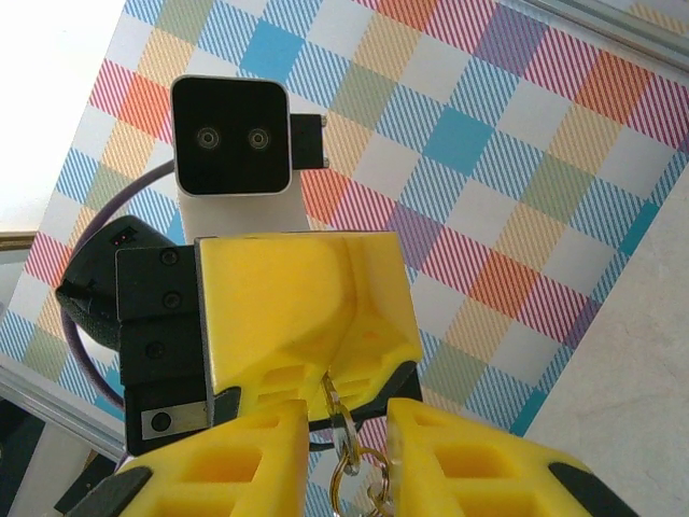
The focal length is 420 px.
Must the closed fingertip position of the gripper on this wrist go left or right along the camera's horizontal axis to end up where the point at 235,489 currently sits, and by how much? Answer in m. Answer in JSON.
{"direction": "left", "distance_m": 0.016}

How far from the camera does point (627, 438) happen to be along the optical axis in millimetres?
443

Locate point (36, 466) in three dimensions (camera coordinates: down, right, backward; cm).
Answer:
(143.3, -210.1, -290.3)

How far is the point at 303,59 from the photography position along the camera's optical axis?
0.712 meters

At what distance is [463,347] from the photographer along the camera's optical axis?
2.342 feet

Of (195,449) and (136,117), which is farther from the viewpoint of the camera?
(136,117)

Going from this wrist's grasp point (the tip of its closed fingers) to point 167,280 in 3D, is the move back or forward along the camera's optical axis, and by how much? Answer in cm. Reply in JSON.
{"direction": "forward", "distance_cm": 5.4}

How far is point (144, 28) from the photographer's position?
744 mm

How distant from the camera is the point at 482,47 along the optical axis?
673 millimetres

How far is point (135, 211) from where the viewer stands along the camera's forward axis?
76.5 centimetres

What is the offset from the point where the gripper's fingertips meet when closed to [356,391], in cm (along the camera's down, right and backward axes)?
(0.0, 0.3, -1.9)

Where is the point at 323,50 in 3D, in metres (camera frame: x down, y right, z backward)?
(-0.352, -0.027, -0.706)

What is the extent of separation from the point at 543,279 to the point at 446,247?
6.50 inches

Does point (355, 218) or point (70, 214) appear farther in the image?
point (70, 214)

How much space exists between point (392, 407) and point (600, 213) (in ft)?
2.363

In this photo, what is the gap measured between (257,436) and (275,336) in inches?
0.71

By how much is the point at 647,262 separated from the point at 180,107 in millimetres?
619

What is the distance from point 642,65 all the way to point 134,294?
79.8 cm

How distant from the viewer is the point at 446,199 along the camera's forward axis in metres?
0.699

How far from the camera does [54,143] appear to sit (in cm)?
100.4

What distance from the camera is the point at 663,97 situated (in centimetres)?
64.6

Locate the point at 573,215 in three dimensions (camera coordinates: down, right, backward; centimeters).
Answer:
(-7.1, 37.6, -67.6)

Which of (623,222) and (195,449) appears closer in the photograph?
(195,449)

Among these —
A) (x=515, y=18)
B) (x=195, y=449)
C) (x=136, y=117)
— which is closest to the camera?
(x=195, y=449)

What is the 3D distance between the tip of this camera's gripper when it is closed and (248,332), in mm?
30

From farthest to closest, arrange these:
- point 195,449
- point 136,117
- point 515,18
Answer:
1. point 136,117
2. point 515,18
3. point 195,449

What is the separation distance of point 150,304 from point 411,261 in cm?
60.0
